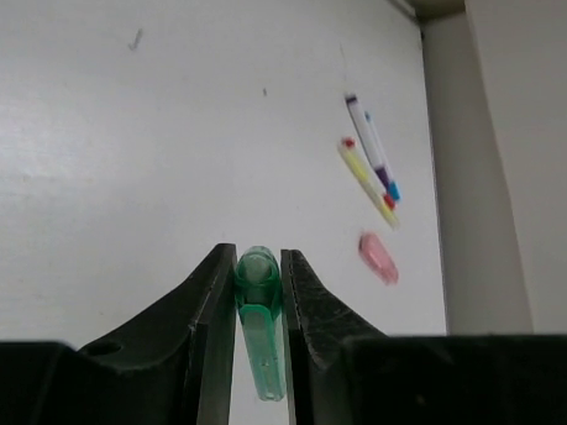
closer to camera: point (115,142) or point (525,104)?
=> point (115,142)
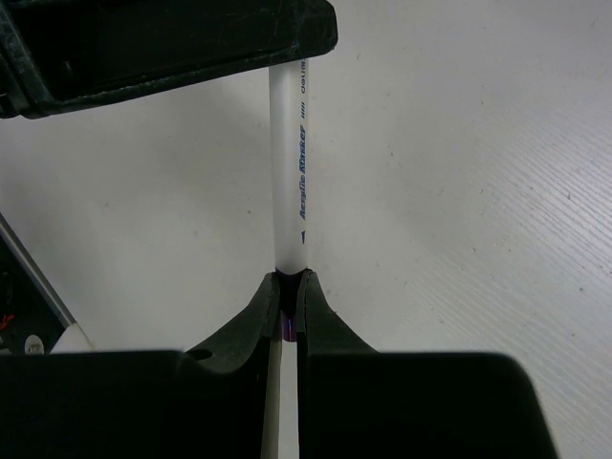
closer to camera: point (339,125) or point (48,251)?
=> point (339,125)
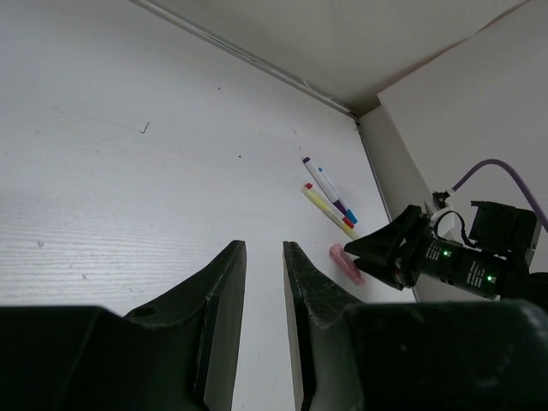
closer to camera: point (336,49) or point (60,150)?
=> point (60,150)
